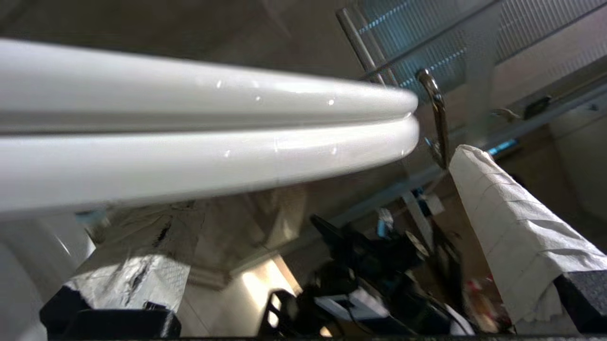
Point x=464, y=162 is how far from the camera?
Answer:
It's about 5 inches away.
